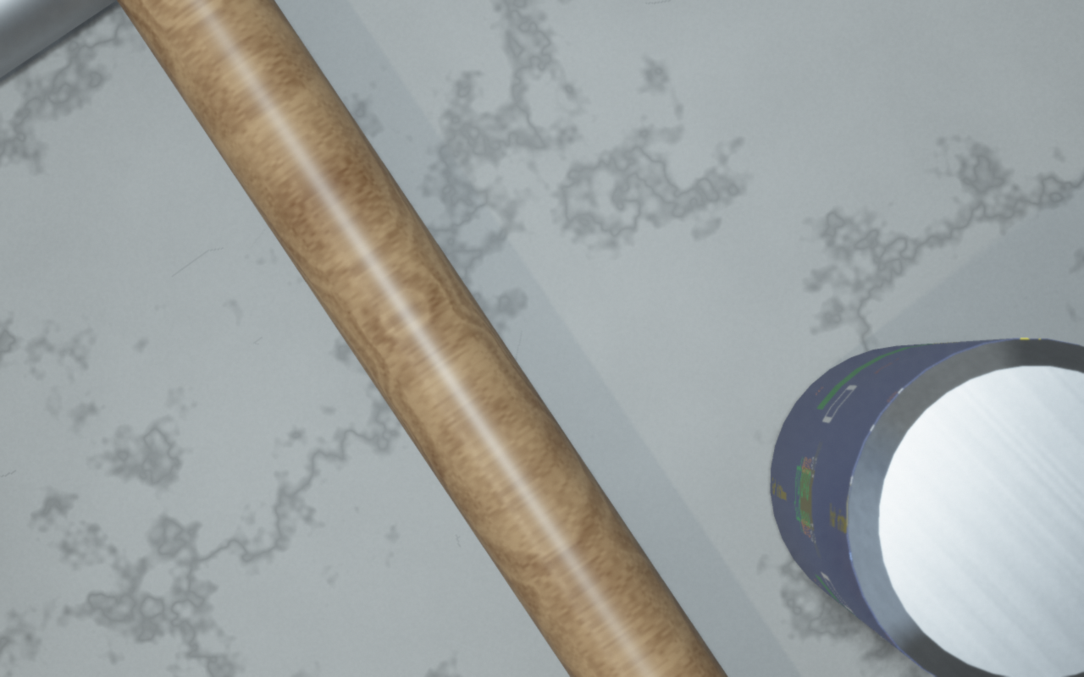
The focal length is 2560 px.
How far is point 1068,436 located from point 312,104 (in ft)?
0.57

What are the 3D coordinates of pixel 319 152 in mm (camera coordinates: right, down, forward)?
(-41, -35, 477)

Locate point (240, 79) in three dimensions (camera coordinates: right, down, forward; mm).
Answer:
(-56, -48, 476)

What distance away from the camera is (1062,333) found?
50.1cm

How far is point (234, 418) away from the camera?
50.1 centimetres

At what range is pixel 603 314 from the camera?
501 mm

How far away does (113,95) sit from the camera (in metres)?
0.50

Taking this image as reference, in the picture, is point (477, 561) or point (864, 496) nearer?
point (864, 496)

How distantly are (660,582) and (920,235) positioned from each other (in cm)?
8.6

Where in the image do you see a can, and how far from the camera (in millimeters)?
(946, 501), 367 millimeters

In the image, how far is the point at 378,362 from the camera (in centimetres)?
48.0

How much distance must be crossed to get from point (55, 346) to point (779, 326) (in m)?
0.14

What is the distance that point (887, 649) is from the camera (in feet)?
1.64

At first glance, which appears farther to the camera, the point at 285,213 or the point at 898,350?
the point at 285,213

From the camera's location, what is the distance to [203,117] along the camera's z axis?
48.2cm

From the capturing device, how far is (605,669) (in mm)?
476

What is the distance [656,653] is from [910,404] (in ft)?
0.40

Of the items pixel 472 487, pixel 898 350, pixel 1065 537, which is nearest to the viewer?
pixel 1065 537
